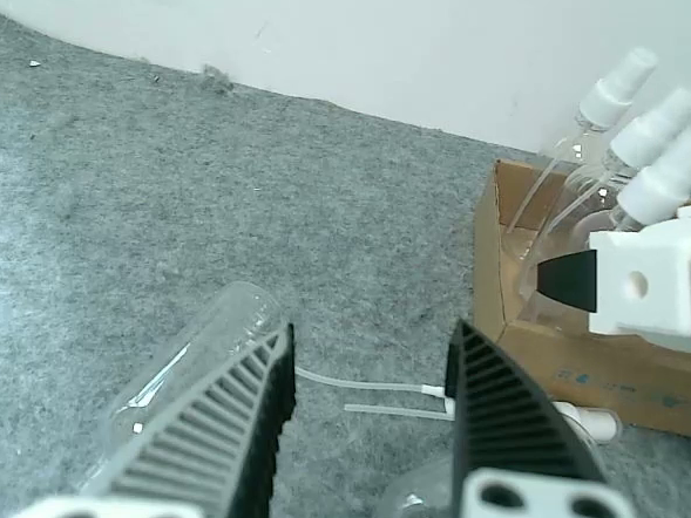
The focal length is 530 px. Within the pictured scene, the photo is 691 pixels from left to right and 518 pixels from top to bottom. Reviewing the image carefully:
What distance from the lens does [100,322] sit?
11.60 inches

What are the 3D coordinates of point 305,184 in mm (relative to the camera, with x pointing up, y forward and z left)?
(58, 408, 31)

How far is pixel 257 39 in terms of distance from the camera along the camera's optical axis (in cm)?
48.0

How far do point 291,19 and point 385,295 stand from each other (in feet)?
0.900

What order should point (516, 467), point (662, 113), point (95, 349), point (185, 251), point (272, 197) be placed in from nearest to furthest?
point (516, 467), point (662, 113), point (95, 349), point (185, 251), point (272, 197)

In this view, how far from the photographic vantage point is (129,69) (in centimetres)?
50.3

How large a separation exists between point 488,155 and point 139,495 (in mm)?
450

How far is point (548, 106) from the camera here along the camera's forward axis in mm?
462

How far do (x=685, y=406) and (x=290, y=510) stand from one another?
0.658ft

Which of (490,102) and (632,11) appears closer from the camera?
(632,11)

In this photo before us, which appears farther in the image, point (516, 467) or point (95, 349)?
point (95, 349)

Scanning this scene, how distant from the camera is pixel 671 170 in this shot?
21.9 cm

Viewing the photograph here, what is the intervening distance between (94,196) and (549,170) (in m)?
0.309

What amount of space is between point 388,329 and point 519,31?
0.913 ft

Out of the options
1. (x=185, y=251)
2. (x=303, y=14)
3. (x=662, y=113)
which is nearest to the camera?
(x=662, y=113)

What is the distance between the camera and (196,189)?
0.389 metres

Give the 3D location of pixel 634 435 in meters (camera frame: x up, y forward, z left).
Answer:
(-0.094, 0.282, -0.154)

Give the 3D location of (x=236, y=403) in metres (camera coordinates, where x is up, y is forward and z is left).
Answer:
(-0.027, 0.099, 0.020)

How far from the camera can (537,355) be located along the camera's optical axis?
26.2 cm

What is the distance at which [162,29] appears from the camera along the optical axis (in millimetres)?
494

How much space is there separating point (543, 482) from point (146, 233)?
0.320 meters

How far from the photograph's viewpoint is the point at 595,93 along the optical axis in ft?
0.963

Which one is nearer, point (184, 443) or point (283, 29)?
point (184, 443)
